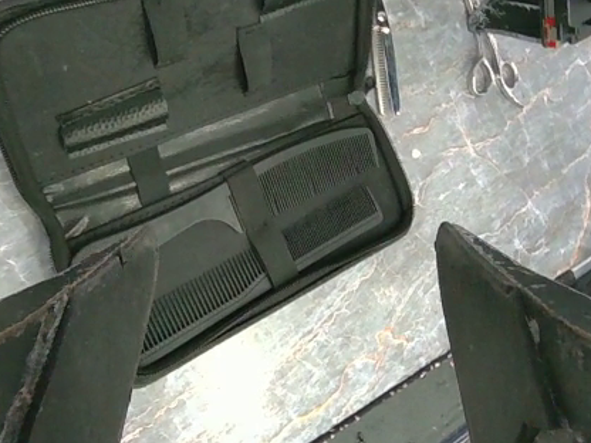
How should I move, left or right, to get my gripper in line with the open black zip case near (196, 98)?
left
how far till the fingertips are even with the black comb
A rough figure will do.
Something like 146 mm.
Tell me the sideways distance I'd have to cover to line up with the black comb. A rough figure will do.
Just about 8 mm right.
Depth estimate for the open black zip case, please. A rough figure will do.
The camera is 313 mm from the open black zip case.
